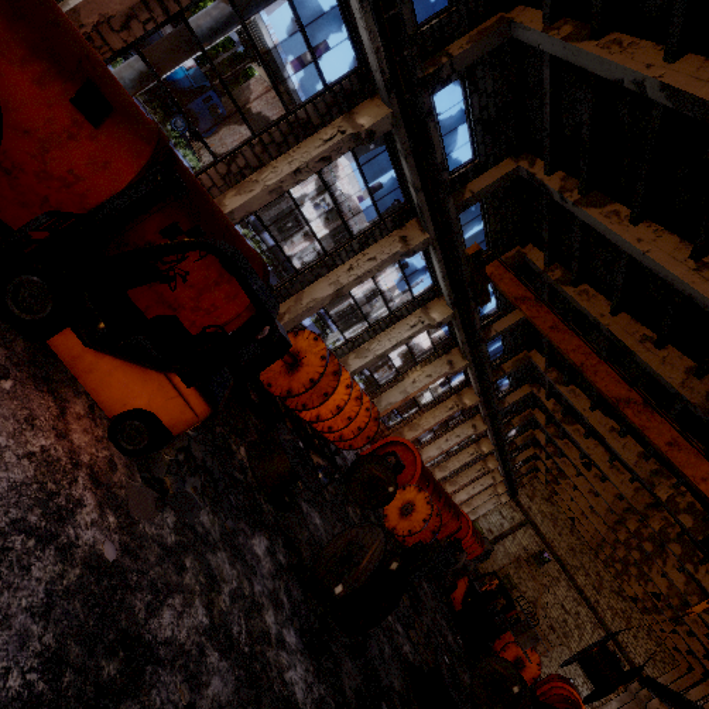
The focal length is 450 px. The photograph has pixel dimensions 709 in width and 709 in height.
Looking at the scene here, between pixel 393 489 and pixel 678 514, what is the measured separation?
13.8 meters

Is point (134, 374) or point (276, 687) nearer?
point (134, 374)

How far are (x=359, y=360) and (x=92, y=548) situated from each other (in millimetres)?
14261

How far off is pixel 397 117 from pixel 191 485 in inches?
362

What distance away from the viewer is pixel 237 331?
245 inches

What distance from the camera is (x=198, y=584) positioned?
5.24m

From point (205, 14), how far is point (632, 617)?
50.6m

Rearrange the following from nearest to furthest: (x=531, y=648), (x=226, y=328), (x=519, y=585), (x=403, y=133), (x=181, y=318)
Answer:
(x=181, y=318) < (x=226, y=328) < (x=403, y=133) < (x=531, y=648) < (x=519, y=585)

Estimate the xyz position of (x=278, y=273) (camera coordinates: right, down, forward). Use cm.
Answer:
(-608, -662, 3573)

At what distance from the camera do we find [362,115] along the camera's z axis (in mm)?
10628

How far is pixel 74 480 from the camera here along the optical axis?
4.36 metres

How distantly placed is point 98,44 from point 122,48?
0.40 meters

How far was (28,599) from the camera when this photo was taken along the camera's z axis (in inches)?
133

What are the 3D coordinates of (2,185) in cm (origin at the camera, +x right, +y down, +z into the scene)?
(-417, -201, 514)

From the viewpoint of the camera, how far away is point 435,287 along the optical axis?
17744 millimetres

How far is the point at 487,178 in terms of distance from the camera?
14.2 m

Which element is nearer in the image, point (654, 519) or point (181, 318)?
point (181, 318)

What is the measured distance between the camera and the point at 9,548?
343 centimetres

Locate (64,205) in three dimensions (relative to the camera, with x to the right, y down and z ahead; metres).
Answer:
(-3.71, -1.92, 5.60)

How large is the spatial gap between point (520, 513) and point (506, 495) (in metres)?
2.07

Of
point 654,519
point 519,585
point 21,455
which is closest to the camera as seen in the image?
point 21,455

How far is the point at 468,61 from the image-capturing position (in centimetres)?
1073

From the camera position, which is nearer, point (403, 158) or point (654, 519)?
point (403, 158)
